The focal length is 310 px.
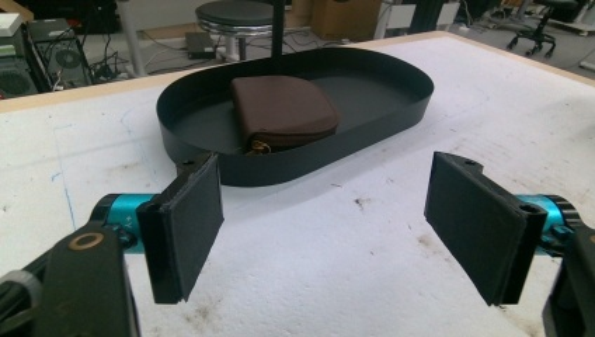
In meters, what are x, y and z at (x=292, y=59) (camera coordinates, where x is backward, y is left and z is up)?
(-0.362, 0.006, 0.130)

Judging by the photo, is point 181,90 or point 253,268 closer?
point 253,268

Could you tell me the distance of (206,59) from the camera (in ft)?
6.726

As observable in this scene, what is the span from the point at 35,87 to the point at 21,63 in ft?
0.286

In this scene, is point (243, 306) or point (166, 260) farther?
point (243, 306)

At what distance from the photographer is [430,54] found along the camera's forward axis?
1.653 ft

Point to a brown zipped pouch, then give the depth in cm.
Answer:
[285,111], 25.4 cm

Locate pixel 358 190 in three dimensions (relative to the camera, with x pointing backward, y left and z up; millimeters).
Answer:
(-234, -47, -17)

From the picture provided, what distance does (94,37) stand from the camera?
212.4cm

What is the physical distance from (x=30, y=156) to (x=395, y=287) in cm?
27.8

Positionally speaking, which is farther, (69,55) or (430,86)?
(69,55)

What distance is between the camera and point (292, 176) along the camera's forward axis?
23.4cm

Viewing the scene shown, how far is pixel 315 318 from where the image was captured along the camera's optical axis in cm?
15.7

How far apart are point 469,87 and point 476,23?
3848 millimetres

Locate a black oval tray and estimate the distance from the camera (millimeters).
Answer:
[393,118], 281 millimeters

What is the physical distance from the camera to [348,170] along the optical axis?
0.826ft

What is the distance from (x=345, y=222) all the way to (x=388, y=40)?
0.445m

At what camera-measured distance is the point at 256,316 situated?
0.508ft

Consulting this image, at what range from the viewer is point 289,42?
94.56 inches
